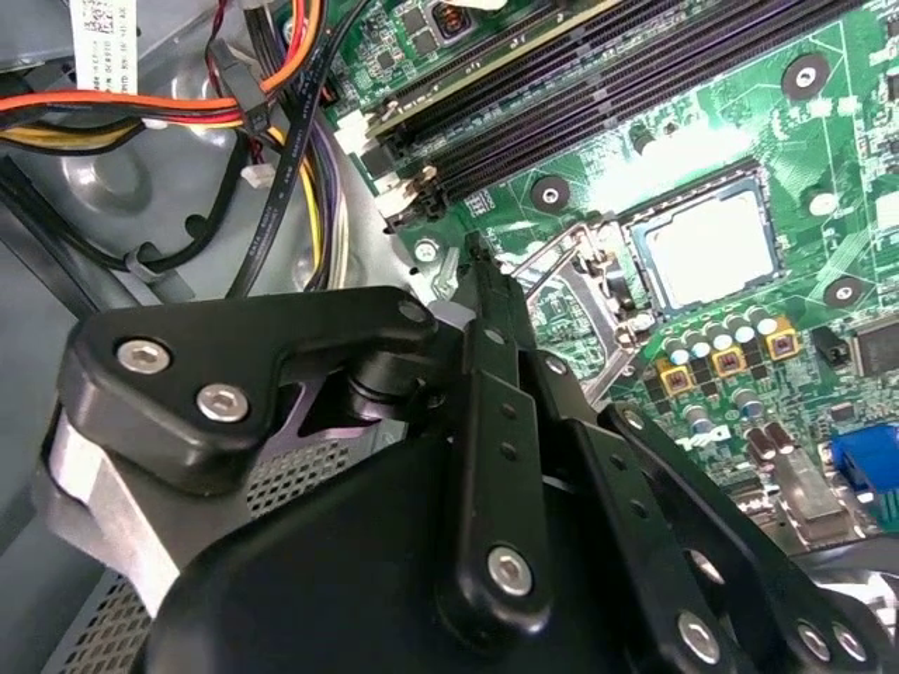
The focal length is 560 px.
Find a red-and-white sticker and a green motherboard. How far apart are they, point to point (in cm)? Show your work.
Red-and-white sticker: at (104, 24), depth ≈ 12.1 cm
Green motherboard: at (717, 136), depth ≈ 16.2 cm
Difference across the image ≈ 15.5 cm
Depth difference = 16.2 - 12.1 = 4.1 cm
Straight-line distance = sqrt(difference across the image^2 + depth difference^2) = sqrt(15.5^2 + 4.1^2) = 16.0 cm
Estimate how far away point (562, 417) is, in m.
0.107
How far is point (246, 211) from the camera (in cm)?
19.3
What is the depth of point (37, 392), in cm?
16.7
